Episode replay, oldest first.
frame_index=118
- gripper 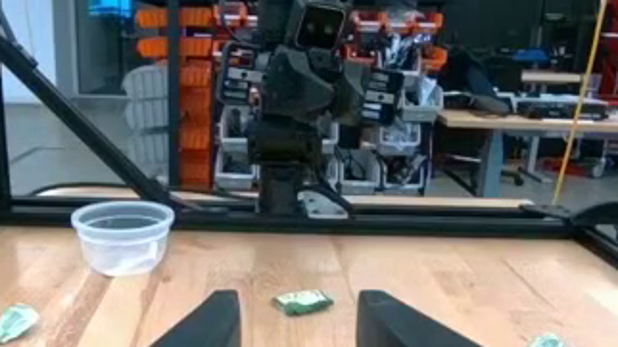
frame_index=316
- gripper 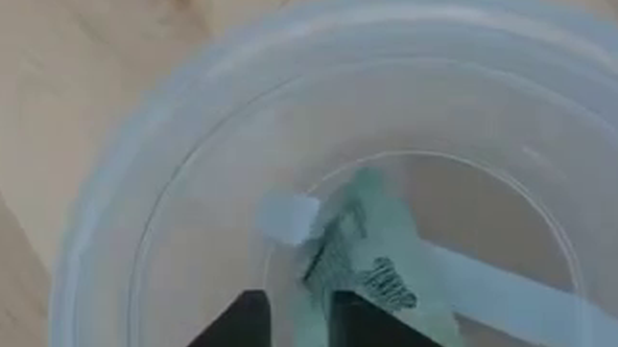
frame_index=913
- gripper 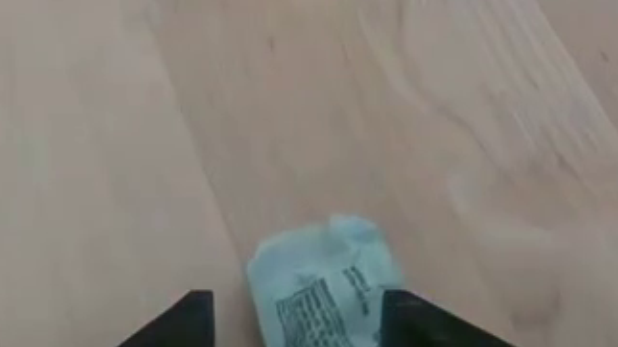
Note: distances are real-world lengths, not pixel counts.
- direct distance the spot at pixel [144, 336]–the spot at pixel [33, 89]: 0.07 metres.
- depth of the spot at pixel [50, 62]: 0.13 metres.
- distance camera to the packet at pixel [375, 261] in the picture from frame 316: 0.12 metres.
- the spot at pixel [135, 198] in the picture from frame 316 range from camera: 0.15 metres.
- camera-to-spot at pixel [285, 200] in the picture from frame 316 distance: 0.14 metres.
